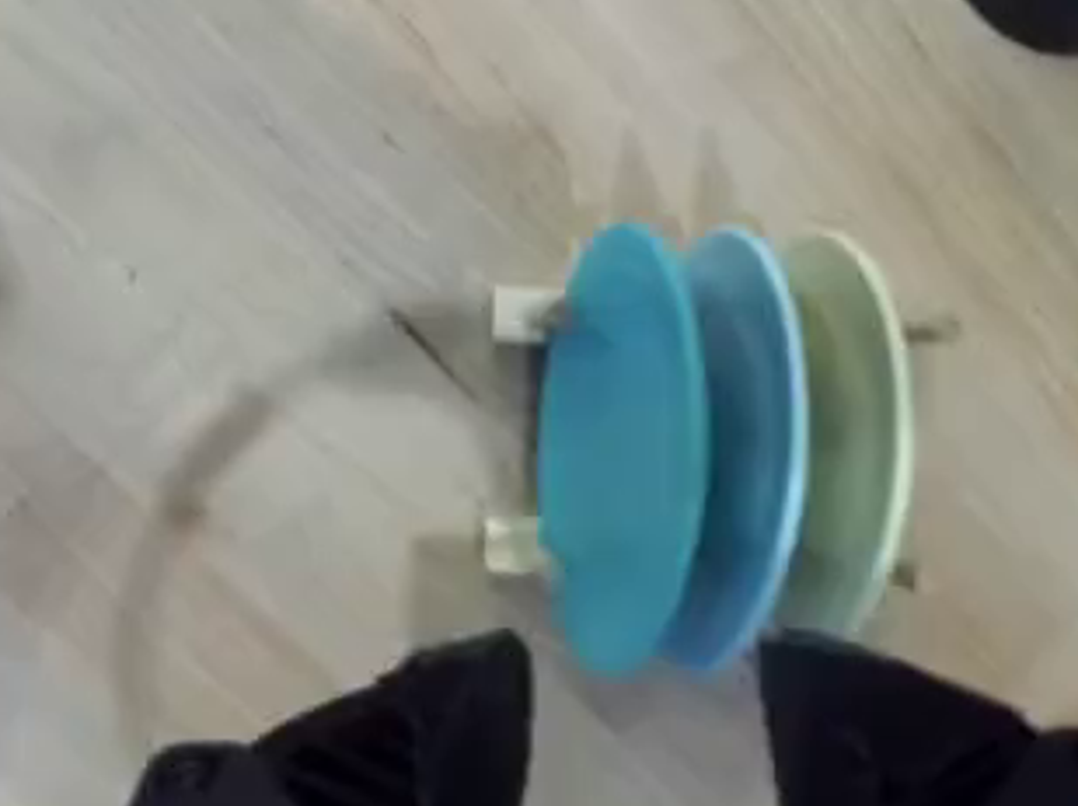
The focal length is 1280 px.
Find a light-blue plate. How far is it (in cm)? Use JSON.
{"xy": [741, 291], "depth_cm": 29.3}
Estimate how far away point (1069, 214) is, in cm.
40.3
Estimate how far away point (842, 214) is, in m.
0.39
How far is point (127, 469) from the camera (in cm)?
36.6
